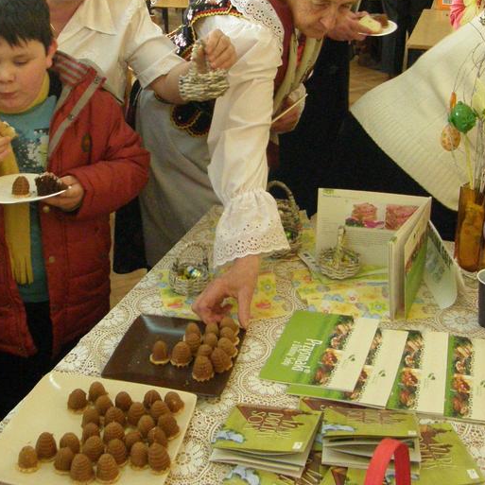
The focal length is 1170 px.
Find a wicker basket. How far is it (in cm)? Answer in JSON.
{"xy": [287, 218], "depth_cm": 255.8}
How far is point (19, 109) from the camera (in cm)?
243.9
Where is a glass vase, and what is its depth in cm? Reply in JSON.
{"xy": [474, 229], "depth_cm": 245.5}
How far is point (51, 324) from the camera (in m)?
2.511
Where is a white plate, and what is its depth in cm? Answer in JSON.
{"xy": [6, 190], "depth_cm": 229.2}
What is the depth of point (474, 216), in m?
2.452
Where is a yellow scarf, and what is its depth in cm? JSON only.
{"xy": [8, 167], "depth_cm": 243.8}
